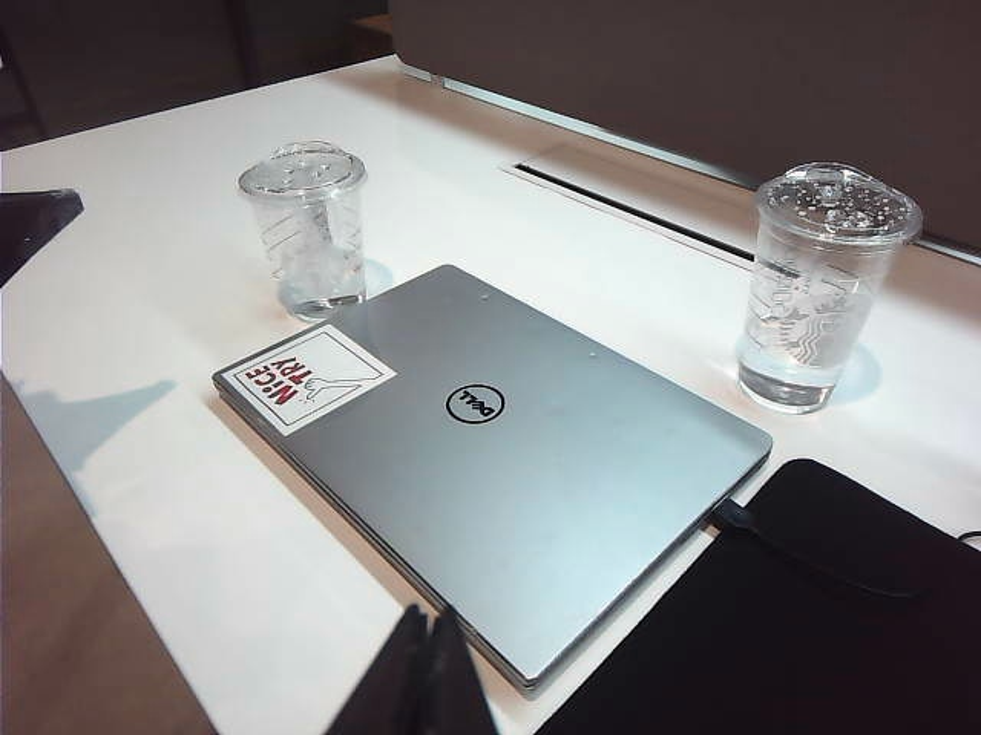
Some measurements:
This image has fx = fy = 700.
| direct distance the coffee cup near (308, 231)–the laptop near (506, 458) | 23.8 cm |
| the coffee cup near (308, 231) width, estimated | 8.0 cm |
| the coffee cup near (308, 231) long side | 13.3 cm |
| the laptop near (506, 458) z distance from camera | 43.5 cm |
